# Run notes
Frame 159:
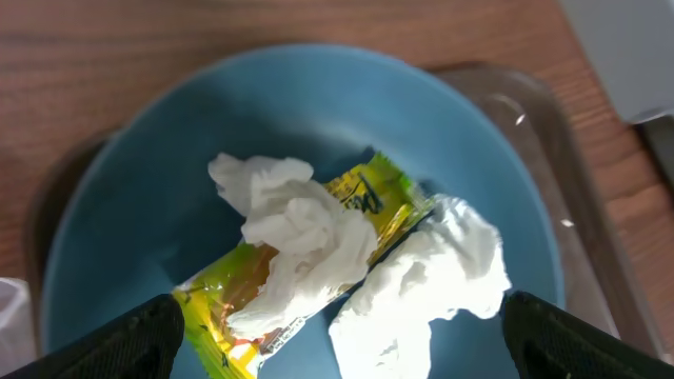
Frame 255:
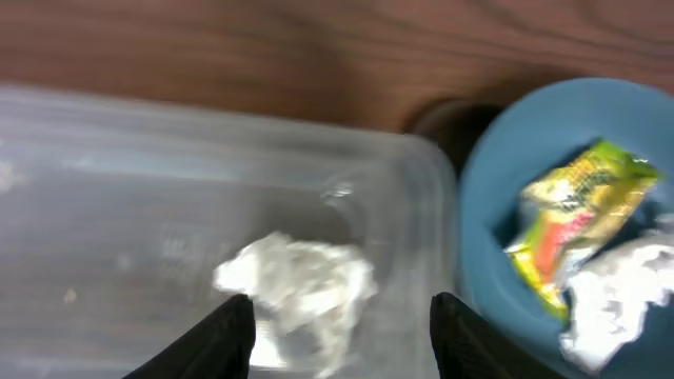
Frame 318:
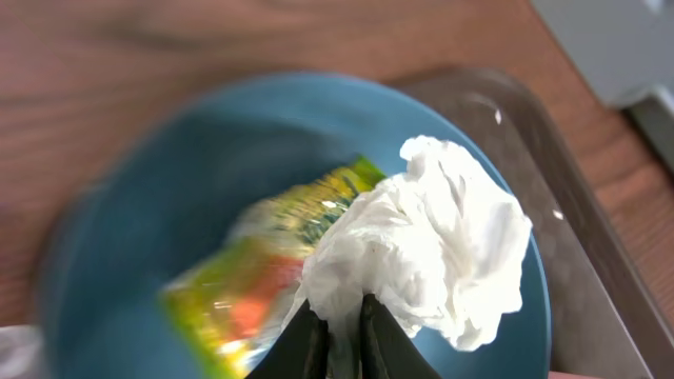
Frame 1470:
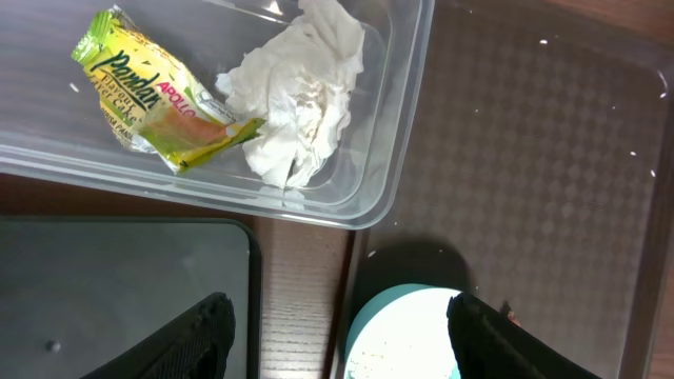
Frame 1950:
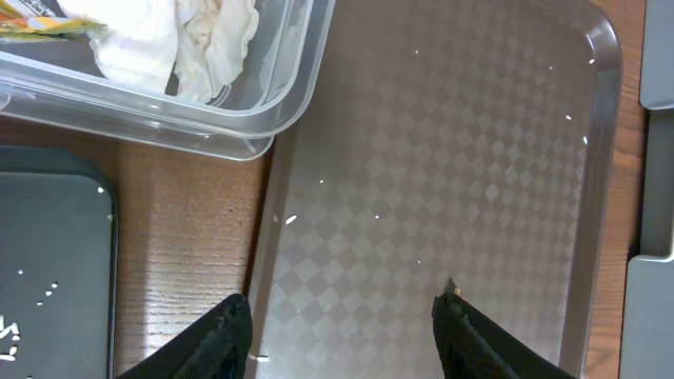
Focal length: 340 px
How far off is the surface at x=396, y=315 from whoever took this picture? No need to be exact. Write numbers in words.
two hundred thirty-five millimetres
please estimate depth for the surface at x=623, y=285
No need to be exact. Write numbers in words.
three hundred forty-four millimetres
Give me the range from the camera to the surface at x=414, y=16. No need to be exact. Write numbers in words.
two hundred thirty-seven millimetres
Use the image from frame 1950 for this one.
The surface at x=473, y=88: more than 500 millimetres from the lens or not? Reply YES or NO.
NO
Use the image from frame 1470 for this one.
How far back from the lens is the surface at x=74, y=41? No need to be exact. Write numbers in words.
two hundred nineteen millimetres
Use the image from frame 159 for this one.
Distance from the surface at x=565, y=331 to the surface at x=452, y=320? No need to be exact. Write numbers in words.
one hundred fourteen millimetres
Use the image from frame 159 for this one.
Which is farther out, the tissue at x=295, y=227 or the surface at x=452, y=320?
the surface at x=452, y=320
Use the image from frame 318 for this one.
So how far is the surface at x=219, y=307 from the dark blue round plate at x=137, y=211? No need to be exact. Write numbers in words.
fifty-seven millimetres
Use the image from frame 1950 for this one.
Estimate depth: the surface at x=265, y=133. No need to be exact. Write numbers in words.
one hundred two millimetres
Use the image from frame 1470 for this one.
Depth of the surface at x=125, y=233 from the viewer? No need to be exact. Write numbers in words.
two hundred thirty millimetres
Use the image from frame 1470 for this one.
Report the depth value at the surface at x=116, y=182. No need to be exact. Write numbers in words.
two hundred eighteen millimetres
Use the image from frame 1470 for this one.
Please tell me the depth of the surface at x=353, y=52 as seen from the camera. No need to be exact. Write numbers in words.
one hundred ninety-four millimetres
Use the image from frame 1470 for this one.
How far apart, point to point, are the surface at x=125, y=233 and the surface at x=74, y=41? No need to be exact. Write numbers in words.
one hundred twenty-nine millimetres
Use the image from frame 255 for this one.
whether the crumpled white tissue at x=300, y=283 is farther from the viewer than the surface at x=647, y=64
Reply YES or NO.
NO
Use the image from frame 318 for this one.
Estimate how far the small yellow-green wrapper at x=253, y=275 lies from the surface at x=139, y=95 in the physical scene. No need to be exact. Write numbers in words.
one hundred thirty-one millimetres
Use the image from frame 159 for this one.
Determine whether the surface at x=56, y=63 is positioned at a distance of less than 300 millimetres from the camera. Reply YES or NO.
YES
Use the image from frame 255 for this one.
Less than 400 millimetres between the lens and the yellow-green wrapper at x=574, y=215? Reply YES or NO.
YES
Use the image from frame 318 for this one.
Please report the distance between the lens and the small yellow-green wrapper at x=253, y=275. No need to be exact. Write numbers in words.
one hundred sixty-two millimetres
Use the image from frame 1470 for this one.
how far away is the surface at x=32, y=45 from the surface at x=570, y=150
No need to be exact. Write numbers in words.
four hundred twelve millimetres
